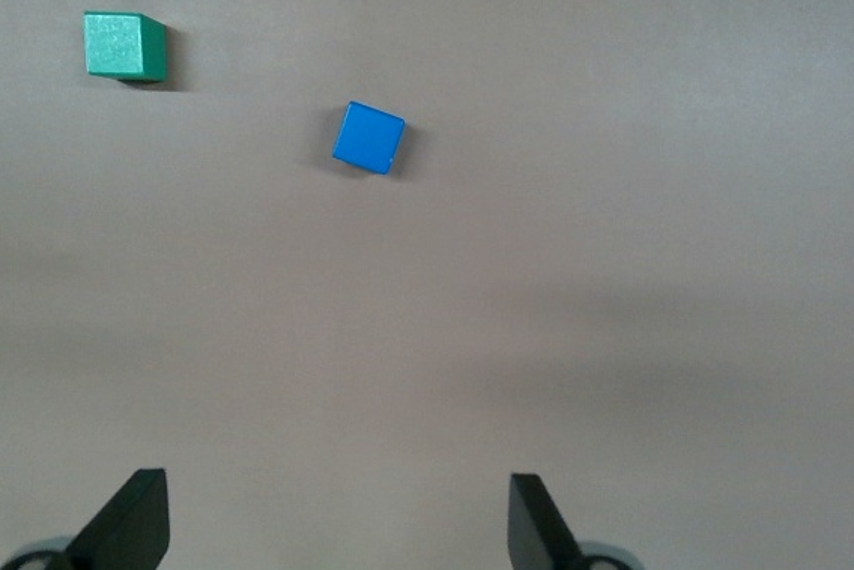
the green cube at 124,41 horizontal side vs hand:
left
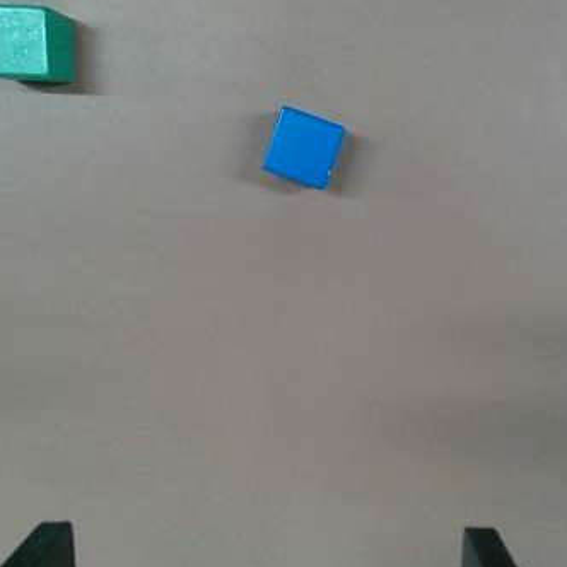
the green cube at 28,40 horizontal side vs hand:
left
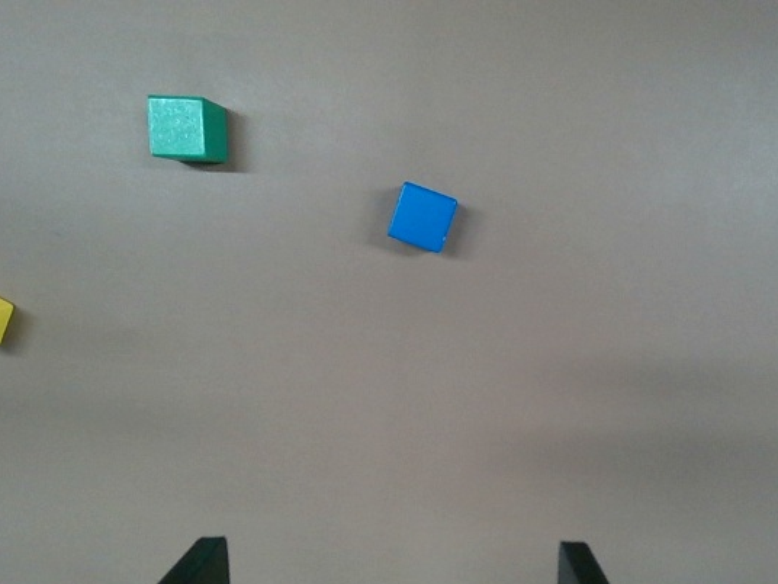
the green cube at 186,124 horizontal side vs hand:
left
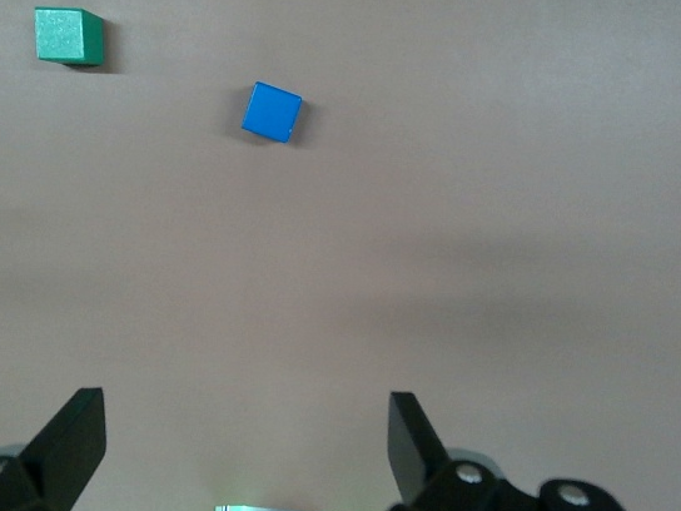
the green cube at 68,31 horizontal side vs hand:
left
